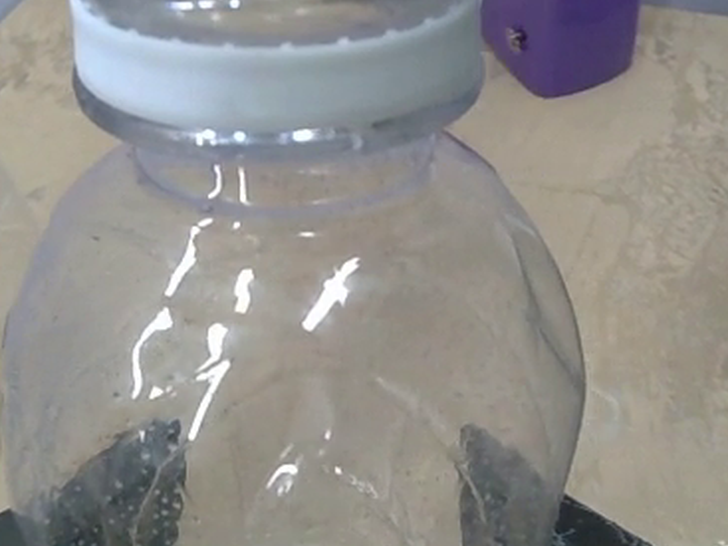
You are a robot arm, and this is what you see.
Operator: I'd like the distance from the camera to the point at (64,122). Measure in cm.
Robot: I'd say 64.3 centimeters.
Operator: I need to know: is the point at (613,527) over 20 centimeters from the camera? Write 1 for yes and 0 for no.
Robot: 0
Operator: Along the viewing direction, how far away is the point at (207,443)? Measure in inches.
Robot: 2.4 inches from the camera.
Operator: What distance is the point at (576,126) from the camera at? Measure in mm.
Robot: 573 millimeters from the camera.
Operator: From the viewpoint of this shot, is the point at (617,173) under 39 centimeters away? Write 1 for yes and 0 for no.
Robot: 0
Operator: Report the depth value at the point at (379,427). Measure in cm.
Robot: I'd say 6.2 centimeters.
